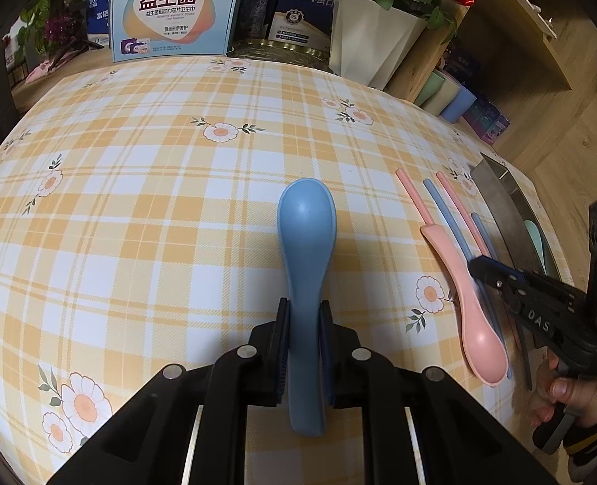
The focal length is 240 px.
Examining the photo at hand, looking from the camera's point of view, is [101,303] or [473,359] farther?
[473,359]

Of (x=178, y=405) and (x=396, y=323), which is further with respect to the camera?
(x=396, y=323)

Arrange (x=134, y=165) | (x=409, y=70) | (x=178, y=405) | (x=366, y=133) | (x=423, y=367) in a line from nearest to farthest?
1. (x=178, y=405)
2. (x=423, y=367)
3. (x=134, y=165)
4. (x=366, y=133)
5. (x=409, y=70)

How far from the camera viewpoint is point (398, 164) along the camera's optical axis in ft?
0.776

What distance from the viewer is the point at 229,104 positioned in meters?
0.217

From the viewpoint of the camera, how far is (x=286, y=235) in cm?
14.0

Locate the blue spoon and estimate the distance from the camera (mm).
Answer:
(308,234), 140 mm

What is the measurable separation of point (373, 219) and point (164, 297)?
0.155 m

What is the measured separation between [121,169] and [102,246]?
6.8cm

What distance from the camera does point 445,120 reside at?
1.578 ft

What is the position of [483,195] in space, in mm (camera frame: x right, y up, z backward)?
(266, 69, -273)

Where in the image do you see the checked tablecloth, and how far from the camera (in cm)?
(145, 218), 13.5 cm

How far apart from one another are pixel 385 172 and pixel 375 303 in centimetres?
13.5

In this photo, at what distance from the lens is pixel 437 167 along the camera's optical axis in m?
0.265

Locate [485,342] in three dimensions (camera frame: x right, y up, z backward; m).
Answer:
(0.147, -0.079, -0.138)

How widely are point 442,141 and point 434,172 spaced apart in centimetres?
12.8

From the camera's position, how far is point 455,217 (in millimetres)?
221

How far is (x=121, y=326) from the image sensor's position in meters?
0.100

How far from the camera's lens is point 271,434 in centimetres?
9.4
